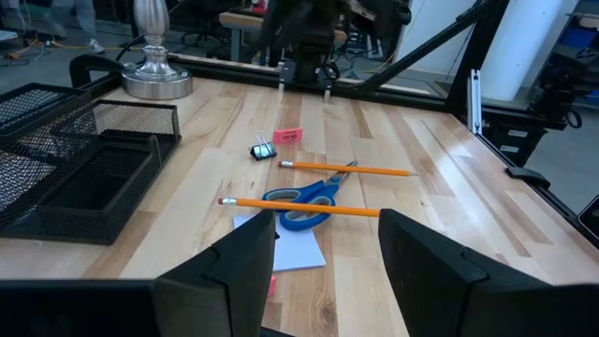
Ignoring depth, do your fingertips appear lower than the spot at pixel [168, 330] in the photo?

No

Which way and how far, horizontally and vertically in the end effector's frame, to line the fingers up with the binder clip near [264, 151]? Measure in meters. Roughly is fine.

Left 0.06 m and down 0.06 m

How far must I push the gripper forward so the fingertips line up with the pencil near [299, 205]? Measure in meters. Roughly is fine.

0.19 m

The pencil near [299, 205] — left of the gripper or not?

Yes

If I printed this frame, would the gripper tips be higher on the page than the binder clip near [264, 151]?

No

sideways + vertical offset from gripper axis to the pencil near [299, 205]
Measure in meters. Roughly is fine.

Left 0.01 m and down 0.08 m

